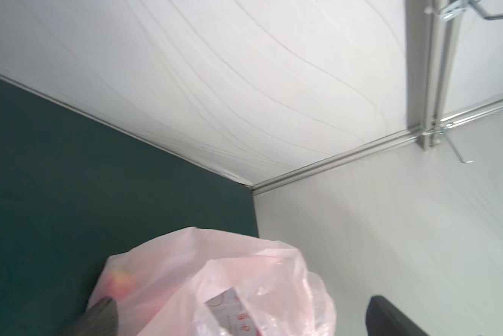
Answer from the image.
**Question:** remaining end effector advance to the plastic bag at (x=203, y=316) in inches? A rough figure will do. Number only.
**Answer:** 4

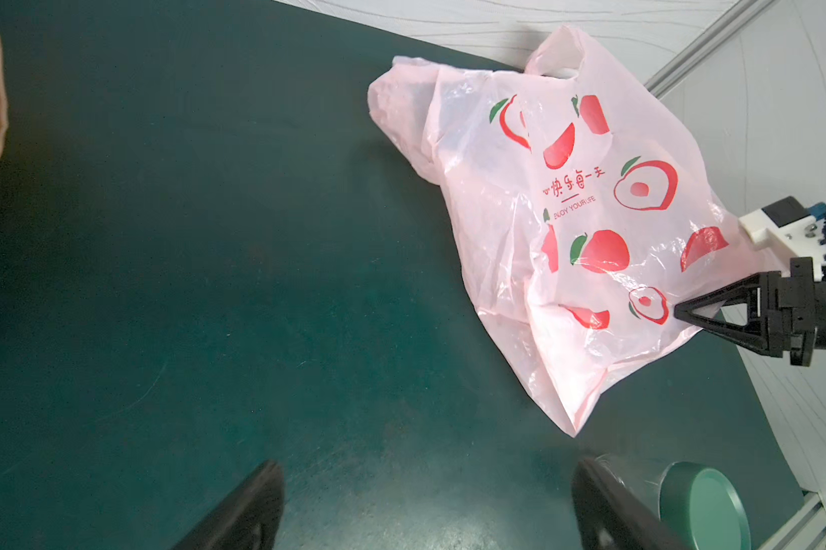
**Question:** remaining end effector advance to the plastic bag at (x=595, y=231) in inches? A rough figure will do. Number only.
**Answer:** 13

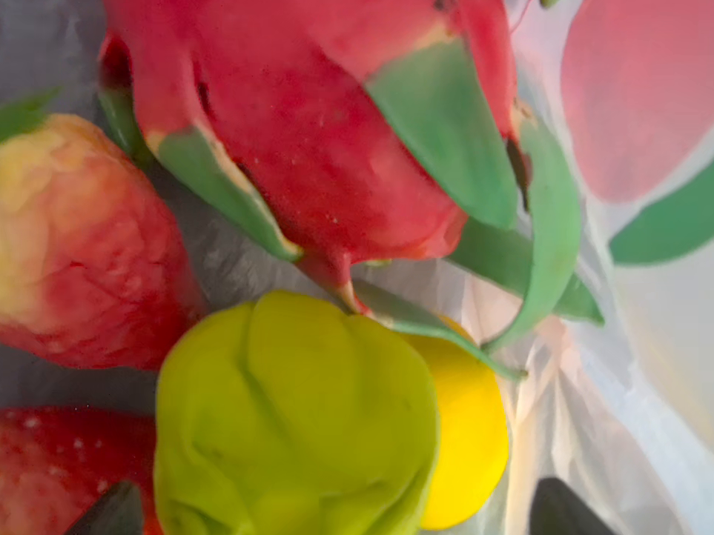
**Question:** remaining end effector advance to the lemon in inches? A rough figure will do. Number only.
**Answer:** 2

